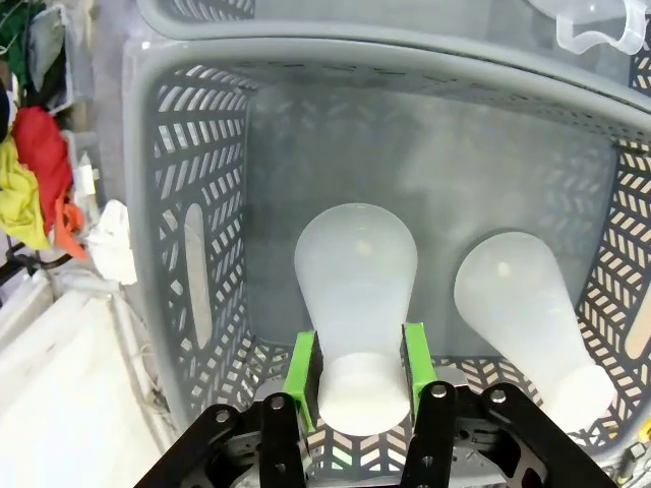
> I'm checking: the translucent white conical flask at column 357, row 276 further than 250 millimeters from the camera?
no
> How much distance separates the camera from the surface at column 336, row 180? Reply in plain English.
Roughly 242 millimeters.
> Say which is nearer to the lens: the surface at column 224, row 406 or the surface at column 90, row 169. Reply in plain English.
The surface at column 224, row 406 is in front.
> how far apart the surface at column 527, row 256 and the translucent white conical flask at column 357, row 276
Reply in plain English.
125 millimeters
